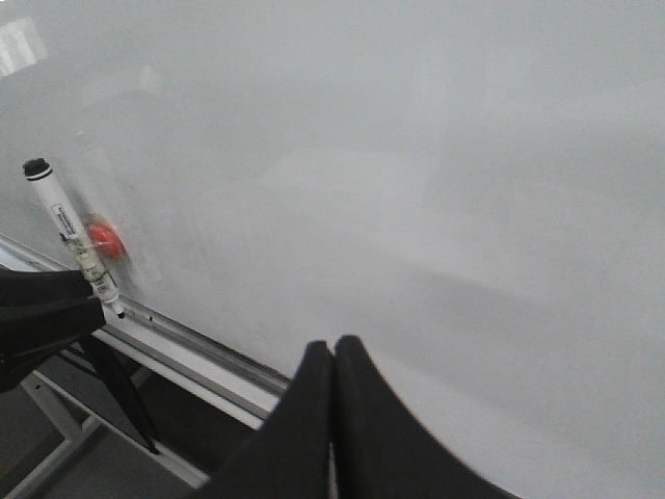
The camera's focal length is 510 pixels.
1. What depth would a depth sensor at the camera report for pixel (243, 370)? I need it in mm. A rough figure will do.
About 365 mm.
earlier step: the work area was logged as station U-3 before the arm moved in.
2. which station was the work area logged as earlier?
it was logged as station U-3.
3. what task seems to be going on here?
it looks like a marker is being handled in front of a whiteboard.
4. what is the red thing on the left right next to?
a white marker with a black end
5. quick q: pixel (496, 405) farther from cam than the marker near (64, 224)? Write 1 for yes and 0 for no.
0
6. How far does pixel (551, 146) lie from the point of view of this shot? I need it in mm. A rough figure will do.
About 150 mm.
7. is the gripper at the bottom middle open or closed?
closed, or very nearly
